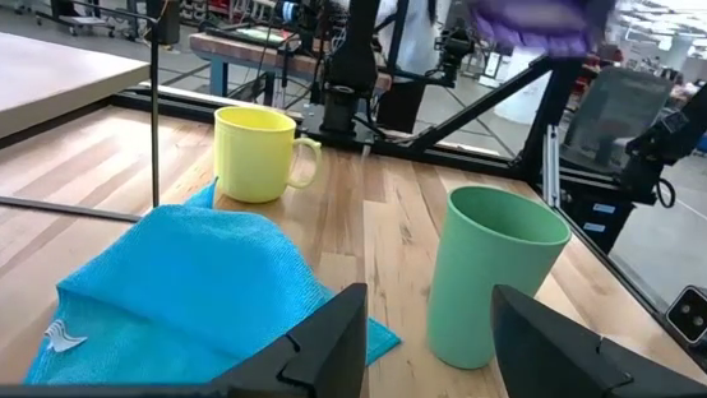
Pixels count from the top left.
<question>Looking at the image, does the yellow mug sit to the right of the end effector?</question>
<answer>No</answer>
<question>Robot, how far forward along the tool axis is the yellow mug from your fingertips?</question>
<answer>Around 34.0 cm</answer>
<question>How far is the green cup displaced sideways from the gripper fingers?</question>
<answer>5.1 cm right</answer>
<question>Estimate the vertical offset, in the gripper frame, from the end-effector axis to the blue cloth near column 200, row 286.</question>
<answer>7.6 cm down</answer>
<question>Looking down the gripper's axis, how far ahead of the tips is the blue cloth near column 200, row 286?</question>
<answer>Around 15.8 cm</answer>
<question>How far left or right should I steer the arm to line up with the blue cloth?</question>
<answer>14.7 cm left</answer>
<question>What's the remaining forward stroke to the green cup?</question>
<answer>Around 13.5 cm</answer>
